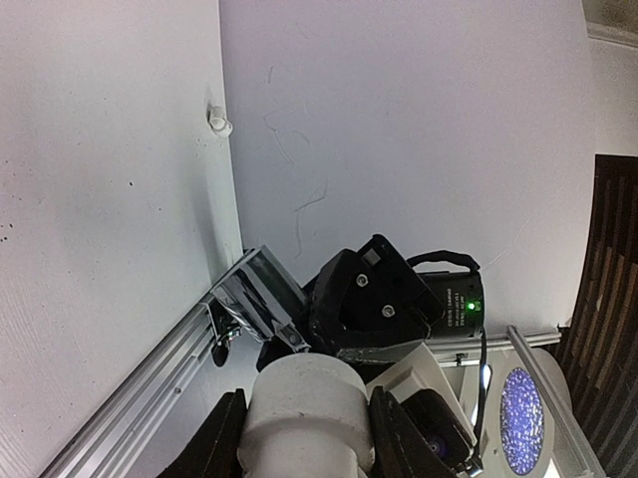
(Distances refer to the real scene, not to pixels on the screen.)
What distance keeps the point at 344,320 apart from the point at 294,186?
684 millimetres

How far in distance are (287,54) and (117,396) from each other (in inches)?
30.45

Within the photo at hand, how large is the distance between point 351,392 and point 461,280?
0.189m

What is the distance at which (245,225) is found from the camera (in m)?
0.876

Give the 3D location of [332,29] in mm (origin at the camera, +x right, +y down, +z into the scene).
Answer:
(51, -483, 706)

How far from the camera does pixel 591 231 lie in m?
1.923

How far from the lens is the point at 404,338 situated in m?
0.160

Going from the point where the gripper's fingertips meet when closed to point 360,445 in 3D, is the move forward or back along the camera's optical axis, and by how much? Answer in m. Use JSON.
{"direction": "back", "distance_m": 0.023}

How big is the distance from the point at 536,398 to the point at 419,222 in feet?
8.782

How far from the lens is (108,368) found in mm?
355

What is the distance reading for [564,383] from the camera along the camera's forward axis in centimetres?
204.4

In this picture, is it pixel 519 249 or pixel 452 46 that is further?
pixel 519 249

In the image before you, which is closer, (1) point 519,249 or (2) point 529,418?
(1) point 519,249

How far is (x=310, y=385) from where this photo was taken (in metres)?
0.083

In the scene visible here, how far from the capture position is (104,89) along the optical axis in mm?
362

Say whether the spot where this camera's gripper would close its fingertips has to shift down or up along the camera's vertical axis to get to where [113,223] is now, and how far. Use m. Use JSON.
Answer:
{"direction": "up", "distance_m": 0.064}

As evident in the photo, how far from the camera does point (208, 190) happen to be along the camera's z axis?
676 mm

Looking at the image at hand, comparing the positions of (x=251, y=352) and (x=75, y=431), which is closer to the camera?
(x=75, y=431)

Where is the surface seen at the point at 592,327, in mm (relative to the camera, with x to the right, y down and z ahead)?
(2100, 701, 1857)

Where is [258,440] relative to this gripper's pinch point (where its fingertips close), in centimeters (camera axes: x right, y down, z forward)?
(-1.3, -0.2, -2.3)

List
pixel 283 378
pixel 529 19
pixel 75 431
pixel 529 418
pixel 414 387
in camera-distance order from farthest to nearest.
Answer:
pixel 529 418
pixel 529 19
pixel 75 431
pixel 414 387
pixel 283 378

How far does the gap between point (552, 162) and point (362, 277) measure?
2.679ft

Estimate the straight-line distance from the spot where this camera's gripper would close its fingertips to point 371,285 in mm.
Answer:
93

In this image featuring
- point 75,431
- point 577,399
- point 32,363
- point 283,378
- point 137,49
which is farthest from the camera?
point 577,399

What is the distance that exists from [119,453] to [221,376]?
33.6cm

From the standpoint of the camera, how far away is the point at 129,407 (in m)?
0.367

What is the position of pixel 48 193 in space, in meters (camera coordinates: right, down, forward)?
(-0.280, -0.042, 0.286)
